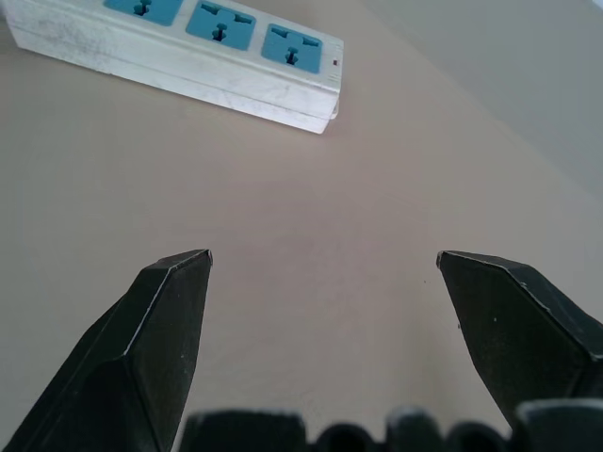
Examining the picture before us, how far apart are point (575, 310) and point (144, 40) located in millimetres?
226

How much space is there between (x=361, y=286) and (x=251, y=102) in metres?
0.13

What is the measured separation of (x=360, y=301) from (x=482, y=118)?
0.796 ft

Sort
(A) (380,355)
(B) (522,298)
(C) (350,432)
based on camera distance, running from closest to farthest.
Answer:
(C) (350,432), (B) (522,298), (A) (380,355)

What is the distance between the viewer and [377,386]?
0.18 m

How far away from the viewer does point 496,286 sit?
7.7cm

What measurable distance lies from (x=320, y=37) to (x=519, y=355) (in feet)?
0.77

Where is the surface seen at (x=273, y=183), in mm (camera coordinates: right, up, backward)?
(-14, 26, -228)

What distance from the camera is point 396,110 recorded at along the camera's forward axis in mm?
304

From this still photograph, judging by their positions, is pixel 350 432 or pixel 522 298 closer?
pixel 350 432

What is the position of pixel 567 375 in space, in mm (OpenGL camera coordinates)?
(44, -25, -60)

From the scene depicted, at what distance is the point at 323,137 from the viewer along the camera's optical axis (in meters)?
0.26

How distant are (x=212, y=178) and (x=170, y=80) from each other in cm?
6.8

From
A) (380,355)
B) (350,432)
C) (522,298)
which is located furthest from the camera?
(380,355)

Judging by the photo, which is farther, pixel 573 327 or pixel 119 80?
pixel 119 80

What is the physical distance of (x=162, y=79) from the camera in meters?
0.22

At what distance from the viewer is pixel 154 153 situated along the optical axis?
0.21 m

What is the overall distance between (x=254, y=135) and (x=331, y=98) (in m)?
0.05

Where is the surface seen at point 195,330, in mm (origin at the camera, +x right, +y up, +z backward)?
(-24, -25, -88)

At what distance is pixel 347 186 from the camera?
0.24 meters

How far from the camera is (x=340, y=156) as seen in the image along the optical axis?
0.26 metres

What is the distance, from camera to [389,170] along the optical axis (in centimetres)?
26.5
